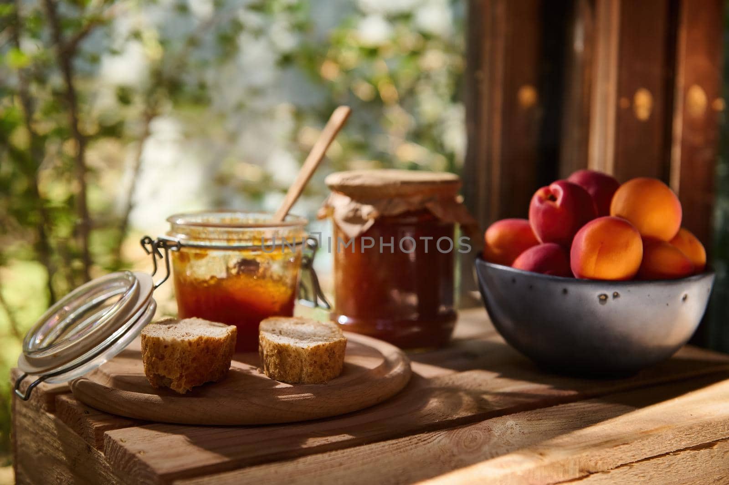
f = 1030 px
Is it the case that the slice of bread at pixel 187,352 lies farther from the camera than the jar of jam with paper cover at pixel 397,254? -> Nope.
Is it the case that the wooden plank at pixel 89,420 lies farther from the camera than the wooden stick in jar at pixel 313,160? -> Nope.
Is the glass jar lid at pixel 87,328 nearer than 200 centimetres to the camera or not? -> Yep.
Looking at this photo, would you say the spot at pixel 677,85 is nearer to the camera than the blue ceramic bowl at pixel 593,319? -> Nope.
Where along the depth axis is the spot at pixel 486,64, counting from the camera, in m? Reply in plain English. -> In camera coordinates, the spot at pixel 486,64 has a depth of 1.026 metres.
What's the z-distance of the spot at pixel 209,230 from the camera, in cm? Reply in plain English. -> Looking through the camera, the spot at pixel 209,230 is about 74.7 centimetres away.
